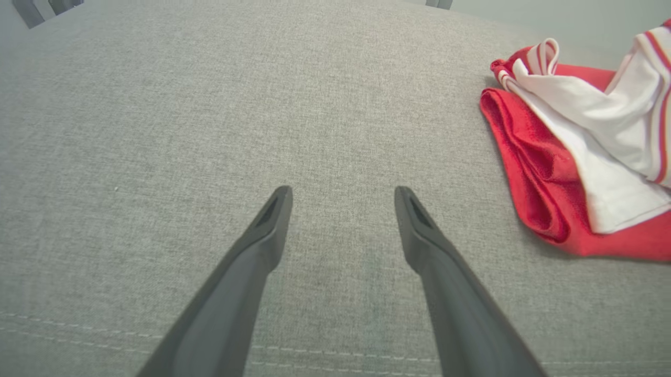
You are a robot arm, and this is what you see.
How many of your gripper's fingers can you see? Two gripper fingers are visible.
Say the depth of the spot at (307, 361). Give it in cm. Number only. 10.8
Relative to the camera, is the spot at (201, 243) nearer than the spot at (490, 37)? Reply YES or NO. YES
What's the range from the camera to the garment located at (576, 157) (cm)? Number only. 14.6
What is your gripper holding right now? Nothing, it is empty.
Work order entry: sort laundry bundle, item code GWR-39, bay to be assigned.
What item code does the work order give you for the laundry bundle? GWR-39
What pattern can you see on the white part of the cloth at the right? It has red stripes.
